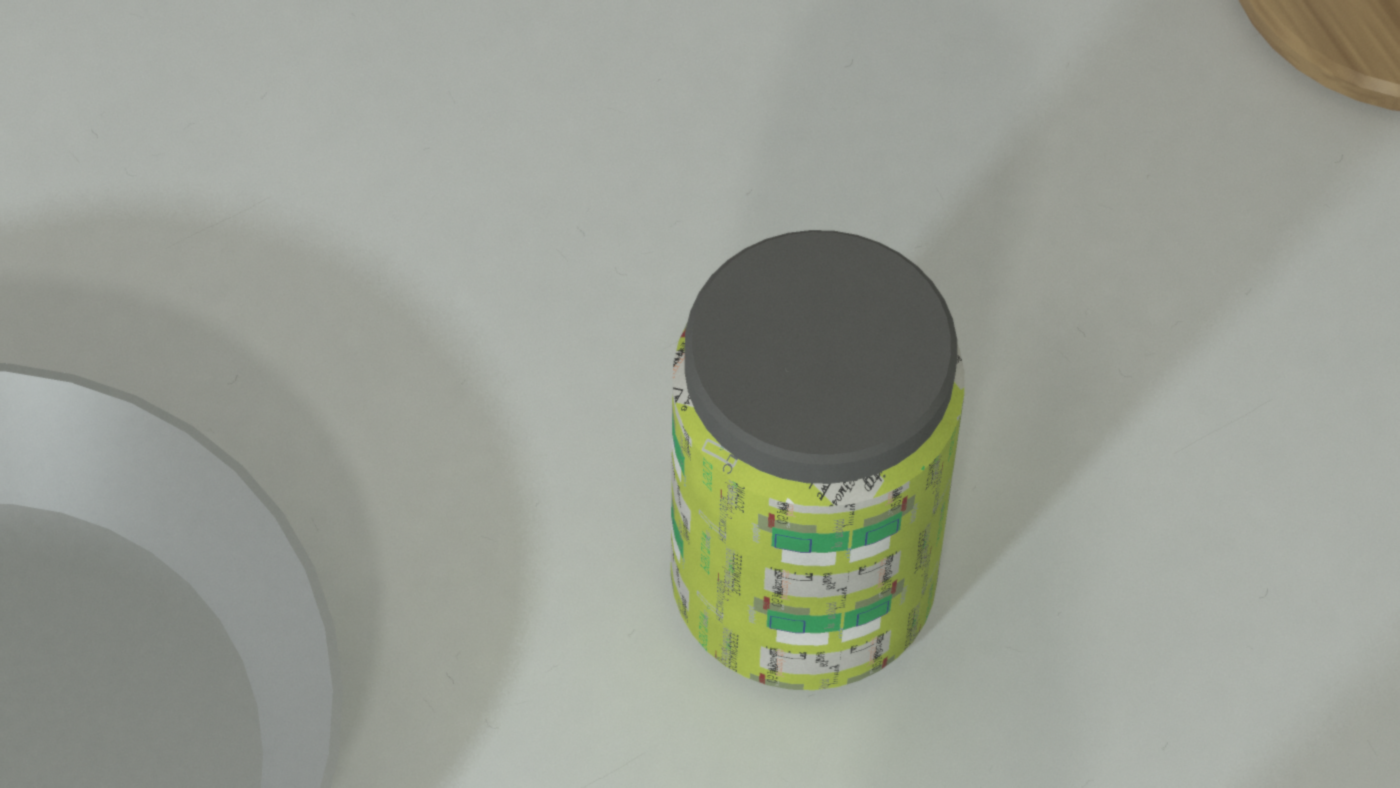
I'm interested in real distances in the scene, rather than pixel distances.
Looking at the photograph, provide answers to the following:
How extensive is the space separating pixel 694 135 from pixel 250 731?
258 mm

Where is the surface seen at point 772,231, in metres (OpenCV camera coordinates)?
(0.024, -0.053, 1.221)

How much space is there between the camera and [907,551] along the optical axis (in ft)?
3.525

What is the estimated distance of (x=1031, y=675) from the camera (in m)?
1.141

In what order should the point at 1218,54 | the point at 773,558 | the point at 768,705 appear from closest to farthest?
the point at 773,558, the point at 768,705, the point at 1218,54

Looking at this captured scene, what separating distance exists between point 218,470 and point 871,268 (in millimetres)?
218

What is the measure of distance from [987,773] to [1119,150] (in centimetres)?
23.3

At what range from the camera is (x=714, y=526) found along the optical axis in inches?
41.93

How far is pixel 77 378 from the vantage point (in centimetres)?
113.8

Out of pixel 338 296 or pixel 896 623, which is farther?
pixel 338 296

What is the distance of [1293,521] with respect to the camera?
3.836 feet

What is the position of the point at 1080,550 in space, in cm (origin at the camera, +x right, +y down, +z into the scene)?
(11.9, 4.9, 116.3)

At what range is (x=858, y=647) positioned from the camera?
111.2 cm

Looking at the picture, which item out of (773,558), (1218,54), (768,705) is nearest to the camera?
(773,558)

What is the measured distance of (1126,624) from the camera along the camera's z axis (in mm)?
1150

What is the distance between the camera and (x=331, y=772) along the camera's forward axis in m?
1.073

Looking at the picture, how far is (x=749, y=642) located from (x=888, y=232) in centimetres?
17.5

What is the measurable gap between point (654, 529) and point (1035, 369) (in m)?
0.136

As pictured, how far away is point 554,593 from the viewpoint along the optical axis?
1154 millimetres

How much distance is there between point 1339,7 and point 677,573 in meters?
0.315

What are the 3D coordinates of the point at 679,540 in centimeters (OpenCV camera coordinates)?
(-0.6, 4.4, 110.5)

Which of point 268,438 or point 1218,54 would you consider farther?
point 1218,54

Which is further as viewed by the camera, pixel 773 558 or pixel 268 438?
pixel 268 438
